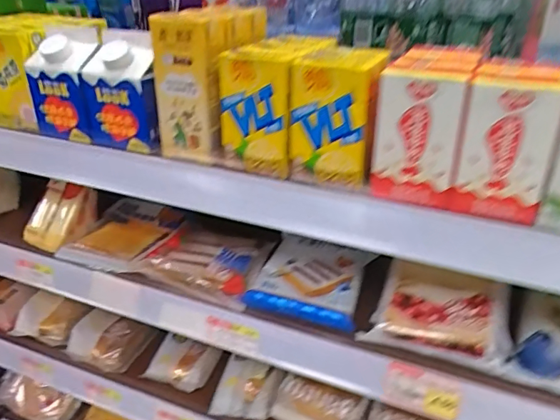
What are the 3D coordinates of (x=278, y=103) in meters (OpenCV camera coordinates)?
(-0.001, -0.089, 0.402)

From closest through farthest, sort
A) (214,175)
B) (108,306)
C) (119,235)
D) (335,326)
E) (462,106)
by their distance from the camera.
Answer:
(462,106) → (214,175) → (335,326) → (108,306) → (119,235)

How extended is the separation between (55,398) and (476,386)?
0.76 metres

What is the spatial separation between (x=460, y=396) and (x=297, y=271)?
0.694 feet

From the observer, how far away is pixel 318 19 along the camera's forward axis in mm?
689

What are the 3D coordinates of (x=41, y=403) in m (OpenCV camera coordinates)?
(-0.432, 0.350, 0.898)

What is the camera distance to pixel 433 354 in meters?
0.46

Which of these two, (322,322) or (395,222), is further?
(322,322)

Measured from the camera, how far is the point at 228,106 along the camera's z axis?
16.56 inches

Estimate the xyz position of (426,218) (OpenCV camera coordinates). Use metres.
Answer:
(0.118, 0.007, 0.386)

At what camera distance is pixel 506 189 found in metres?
0.36

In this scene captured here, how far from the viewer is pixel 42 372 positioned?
757 millimetres

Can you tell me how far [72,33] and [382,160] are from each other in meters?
0.33

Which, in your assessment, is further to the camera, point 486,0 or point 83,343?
point 83,343

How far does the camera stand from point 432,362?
45.7 cm

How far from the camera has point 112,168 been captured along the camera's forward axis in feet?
1.52

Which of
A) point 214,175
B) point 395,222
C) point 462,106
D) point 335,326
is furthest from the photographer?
point 335,326

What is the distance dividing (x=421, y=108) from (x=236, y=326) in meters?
0.30

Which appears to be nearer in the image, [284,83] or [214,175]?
[284,83]

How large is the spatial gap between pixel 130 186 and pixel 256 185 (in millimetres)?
124

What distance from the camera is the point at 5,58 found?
1.546ft

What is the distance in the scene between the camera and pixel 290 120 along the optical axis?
40.5 centimetres

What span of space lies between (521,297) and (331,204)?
247mm
